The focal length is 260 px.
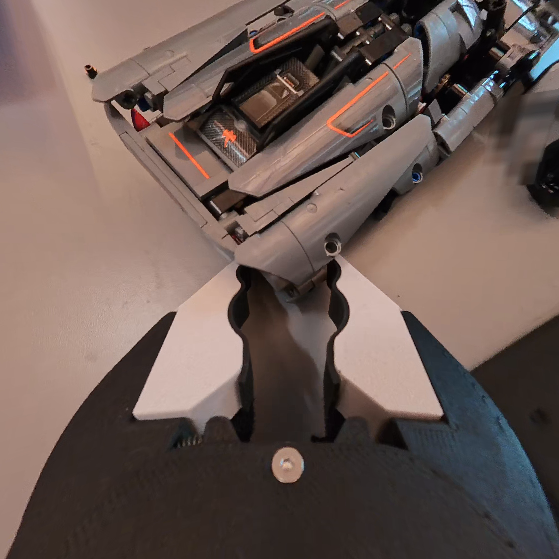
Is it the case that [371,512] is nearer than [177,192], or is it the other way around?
[371,512]

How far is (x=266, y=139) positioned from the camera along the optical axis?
10.2 centimetres

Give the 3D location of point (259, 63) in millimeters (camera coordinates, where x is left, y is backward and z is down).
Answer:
(7, -103, -84)

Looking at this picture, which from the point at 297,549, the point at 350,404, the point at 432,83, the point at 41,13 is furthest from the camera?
the point at 41,13

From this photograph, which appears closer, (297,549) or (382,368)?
(297,549)

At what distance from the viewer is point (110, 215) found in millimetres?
160

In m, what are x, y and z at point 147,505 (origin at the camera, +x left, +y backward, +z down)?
(0.022, -0.045, 0.038)

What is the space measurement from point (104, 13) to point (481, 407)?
318 millimetres

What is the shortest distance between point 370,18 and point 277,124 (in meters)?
0.07

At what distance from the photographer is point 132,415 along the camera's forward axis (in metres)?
0.06

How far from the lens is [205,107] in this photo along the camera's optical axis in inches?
4.18

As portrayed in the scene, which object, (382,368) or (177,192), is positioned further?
(177,192)

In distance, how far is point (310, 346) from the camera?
146 millimetres

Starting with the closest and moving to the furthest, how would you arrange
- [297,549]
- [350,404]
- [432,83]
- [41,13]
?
[297,549] < [350,404] < [432,83] < [41,13]

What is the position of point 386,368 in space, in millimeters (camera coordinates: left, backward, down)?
(-30, -70, 24)

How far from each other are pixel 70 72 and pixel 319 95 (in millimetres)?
187

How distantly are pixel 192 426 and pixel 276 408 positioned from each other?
8.2 cm

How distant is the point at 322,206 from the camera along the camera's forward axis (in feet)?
0.34

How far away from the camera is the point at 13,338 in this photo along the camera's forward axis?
0.461 feet

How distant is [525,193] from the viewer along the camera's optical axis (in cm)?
17.8

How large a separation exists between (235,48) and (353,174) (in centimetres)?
7.2

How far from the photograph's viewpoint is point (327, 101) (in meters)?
0.11
